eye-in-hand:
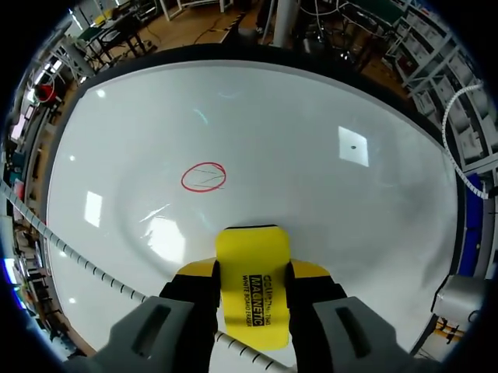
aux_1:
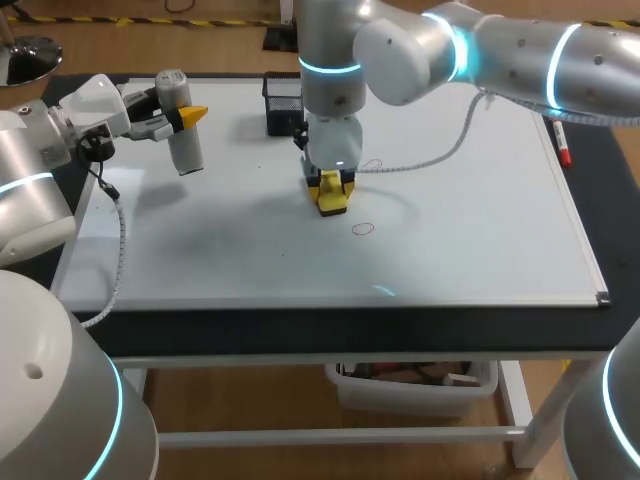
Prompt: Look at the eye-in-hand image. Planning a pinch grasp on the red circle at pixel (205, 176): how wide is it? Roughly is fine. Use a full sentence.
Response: Edge to edge, the red circle at pixel (205, 176) spans 25mm.

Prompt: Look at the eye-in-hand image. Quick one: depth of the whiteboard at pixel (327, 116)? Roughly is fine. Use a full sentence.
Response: Looking through the camera, the whiteboard at pixel (327, 116) is about 146mm away.

